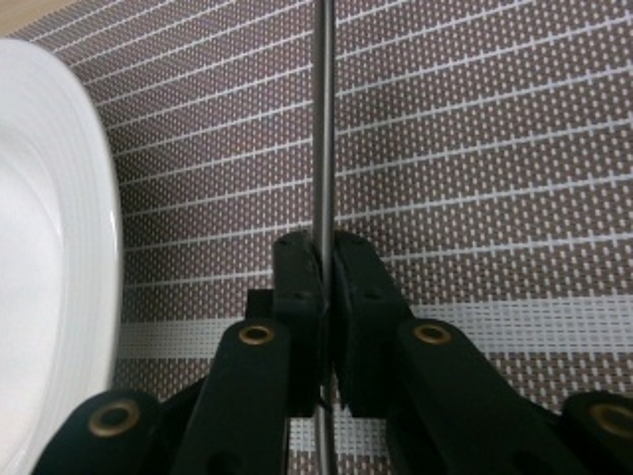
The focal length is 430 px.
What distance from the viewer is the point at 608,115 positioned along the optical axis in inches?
3.99

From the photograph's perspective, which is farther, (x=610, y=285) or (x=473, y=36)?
(x=473, y=36)

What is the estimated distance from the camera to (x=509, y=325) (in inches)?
3.83

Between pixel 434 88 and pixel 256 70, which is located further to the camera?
pixel 256 70

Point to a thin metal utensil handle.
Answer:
(321, 119)

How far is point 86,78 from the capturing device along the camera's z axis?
0.573ft

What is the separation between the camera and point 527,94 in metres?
0.109

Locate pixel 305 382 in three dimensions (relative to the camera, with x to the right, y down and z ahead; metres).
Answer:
(-0.002, 0.027, 0.080)

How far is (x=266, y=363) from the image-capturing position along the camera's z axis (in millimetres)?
65

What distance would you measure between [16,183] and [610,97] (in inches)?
7.34

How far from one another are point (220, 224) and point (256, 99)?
0.043 metres

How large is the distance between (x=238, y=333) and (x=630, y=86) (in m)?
0.101

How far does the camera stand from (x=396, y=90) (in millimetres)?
121

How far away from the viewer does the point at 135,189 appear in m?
0.148

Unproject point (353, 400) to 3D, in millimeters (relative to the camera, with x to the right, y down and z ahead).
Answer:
(7, 30, 81)

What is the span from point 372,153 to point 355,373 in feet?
0.207

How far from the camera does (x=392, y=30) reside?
127 millimetres

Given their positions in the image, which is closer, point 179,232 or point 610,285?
point 610,285

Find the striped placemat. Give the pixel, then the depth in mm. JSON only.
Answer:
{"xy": [503, 149], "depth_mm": 107}
